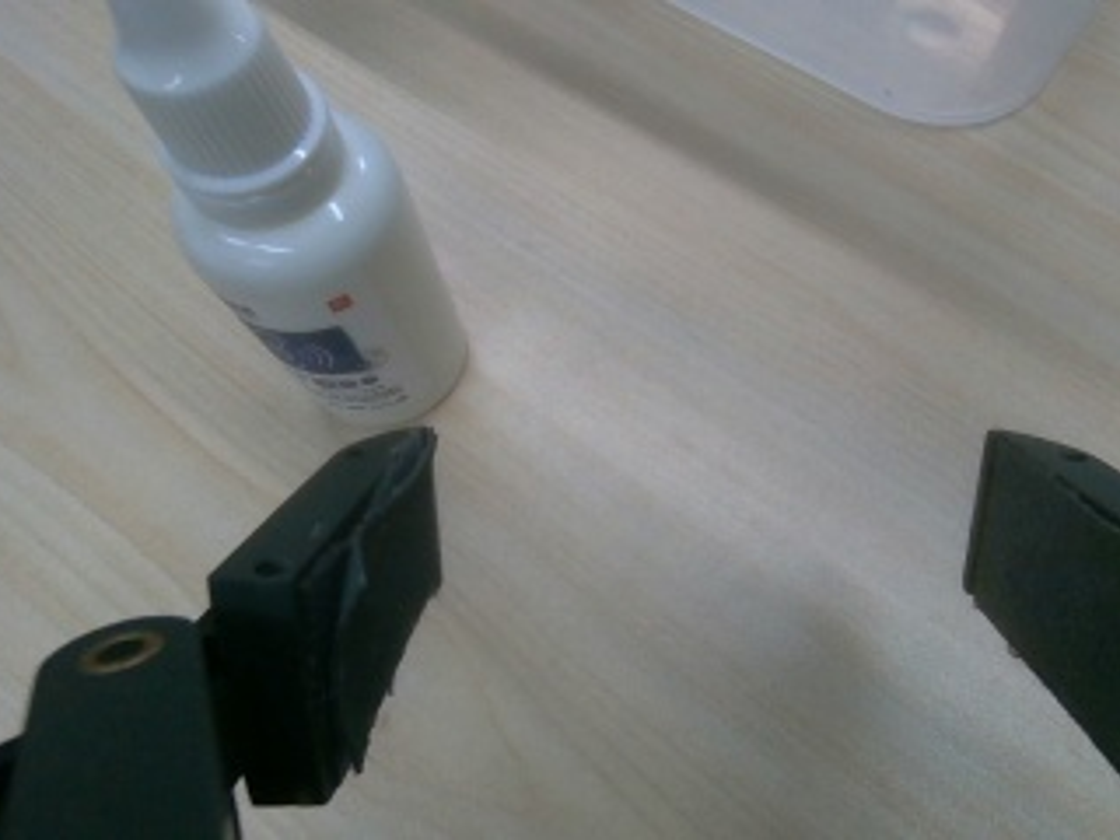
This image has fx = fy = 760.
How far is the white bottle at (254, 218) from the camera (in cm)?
9.8
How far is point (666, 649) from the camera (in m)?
0.126
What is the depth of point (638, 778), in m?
0.120
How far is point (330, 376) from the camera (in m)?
0.119
